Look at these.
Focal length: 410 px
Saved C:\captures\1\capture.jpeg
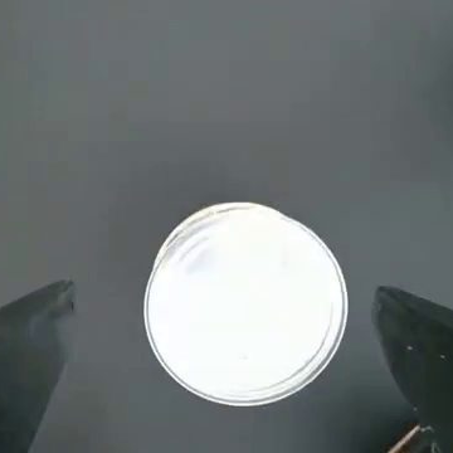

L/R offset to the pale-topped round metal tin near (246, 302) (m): right: 0.014
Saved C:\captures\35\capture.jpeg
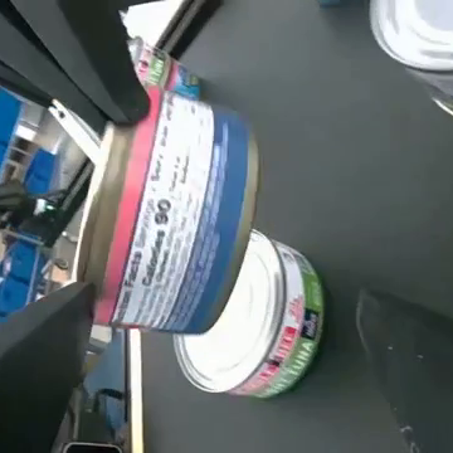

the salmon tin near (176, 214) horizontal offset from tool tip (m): left: 0.013
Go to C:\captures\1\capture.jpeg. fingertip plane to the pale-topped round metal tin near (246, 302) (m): 0.052
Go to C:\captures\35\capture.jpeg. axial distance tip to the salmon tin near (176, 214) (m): 0.006
